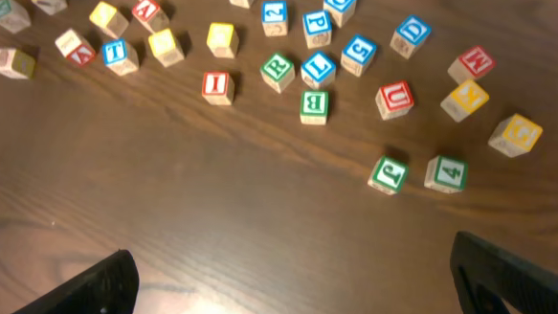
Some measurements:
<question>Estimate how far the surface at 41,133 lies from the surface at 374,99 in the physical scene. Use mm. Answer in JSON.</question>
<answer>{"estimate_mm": 442}</answer>
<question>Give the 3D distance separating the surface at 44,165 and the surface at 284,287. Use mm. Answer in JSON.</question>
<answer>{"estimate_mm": 350}</answer>
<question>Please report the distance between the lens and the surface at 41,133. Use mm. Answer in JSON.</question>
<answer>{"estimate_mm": 421}</answer>
